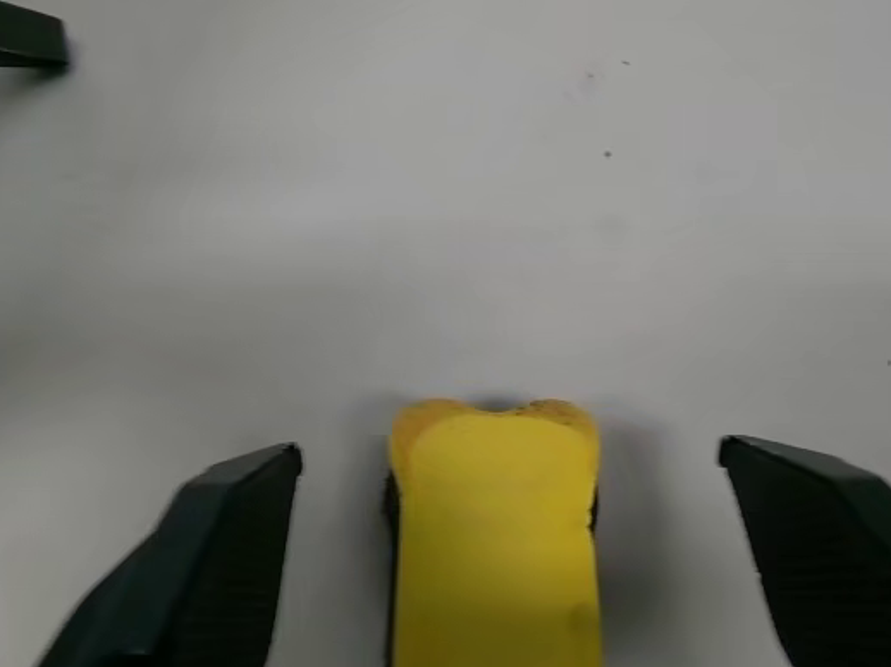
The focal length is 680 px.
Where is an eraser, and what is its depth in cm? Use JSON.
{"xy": [494, 581], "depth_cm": 10.1}
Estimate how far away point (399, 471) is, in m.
0.113
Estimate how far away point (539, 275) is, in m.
0.145
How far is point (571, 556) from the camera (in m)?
0.105
